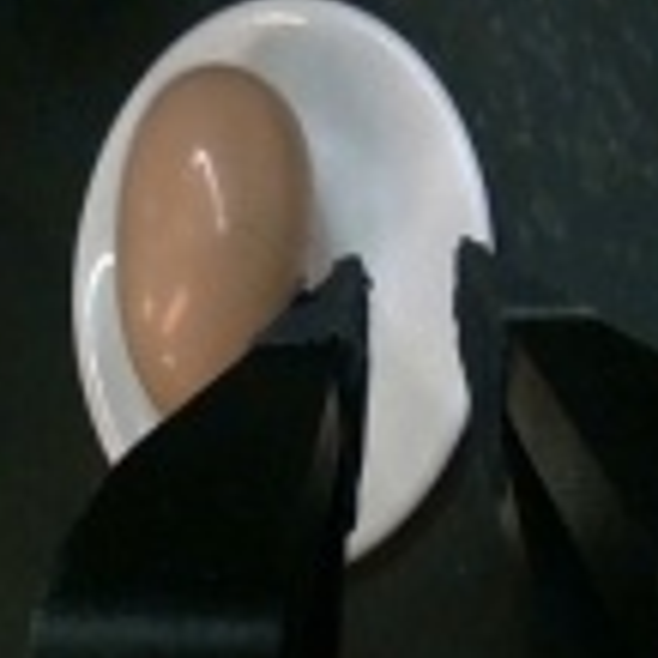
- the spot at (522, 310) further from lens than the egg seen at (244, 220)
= No.
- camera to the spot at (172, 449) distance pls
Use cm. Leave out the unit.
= 9.4
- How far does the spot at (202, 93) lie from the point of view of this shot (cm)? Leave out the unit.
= 18.4
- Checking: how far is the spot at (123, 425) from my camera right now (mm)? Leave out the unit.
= 227
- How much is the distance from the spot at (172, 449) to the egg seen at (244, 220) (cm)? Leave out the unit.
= 9.0
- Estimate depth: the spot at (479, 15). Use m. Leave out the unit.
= 0.221
